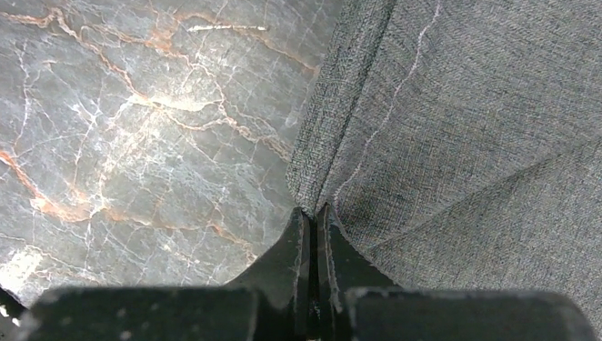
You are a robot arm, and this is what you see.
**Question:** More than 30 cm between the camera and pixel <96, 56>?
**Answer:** No

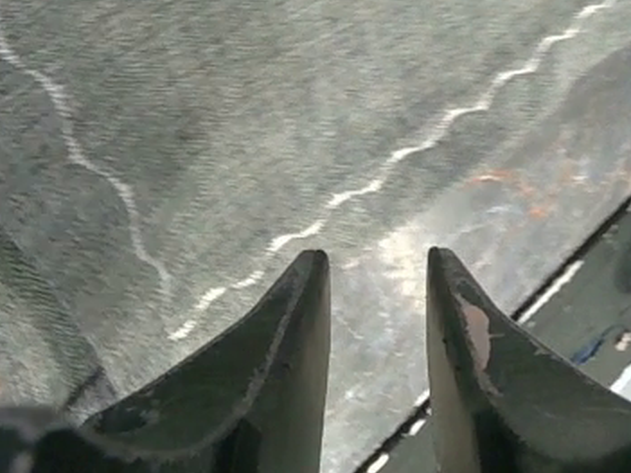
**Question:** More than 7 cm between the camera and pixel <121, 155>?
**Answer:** Yes

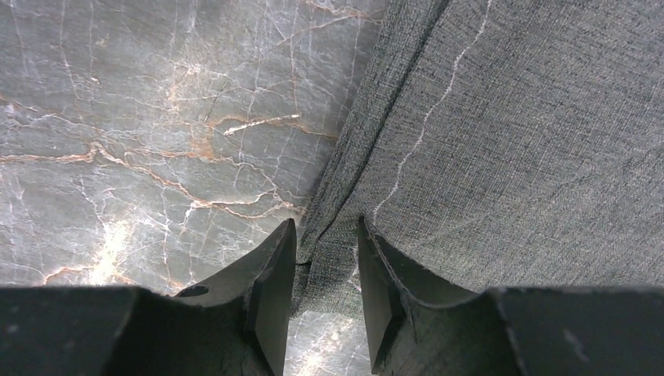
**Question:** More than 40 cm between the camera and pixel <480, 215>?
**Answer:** No

